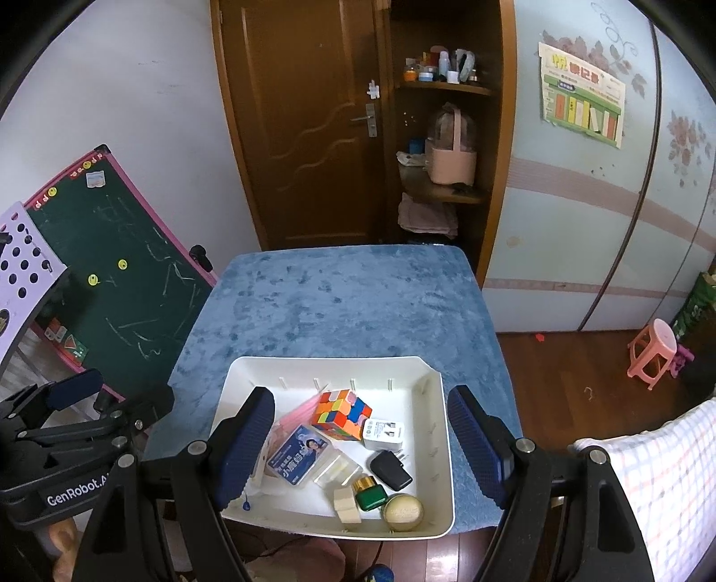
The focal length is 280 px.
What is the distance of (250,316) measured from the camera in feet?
1.762

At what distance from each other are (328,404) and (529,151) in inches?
35.23

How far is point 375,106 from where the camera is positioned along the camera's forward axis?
1075mm

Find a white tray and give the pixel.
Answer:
(440, 444)

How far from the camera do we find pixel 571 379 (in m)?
0.954

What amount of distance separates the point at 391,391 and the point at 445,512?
0.659ft

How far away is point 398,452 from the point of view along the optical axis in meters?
0.334

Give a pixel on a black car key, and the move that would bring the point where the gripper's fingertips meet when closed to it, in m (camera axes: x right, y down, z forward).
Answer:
(390, 467), offset (0.047, 0.168, 0.179)

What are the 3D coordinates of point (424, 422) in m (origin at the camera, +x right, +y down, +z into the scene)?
(0.100, 0.162, 0.358)

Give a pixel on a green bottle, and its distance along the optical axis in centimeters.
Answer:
[369,495], 28.2 centimeters

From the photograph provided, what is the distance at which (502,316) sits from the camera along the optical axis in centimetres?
114.7

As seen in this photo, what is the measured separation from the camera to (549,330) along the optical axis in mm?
1133

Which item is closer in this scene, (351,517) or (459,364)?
(351,517)

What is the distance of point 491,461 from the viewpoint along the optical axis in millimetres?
69

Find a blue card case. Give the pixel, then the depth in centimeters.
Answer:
(299, 453), 33.1 centimeters

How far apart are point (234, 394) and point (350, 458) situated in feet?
0.633

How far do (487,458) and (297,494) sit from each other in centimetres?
32.4

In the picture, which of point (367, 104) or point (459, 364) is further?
point (367, 104)

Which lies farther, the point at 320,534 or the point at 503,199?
the point at 503,199

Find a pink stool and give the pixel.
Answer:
(654, 354)

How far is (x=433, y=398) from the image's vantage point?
1.143 ft

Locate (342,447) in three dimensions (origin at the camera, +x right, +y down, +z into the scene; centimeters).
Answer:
(-1.6, 19.4, 34.9)

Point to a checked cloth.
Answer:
(663, 484)
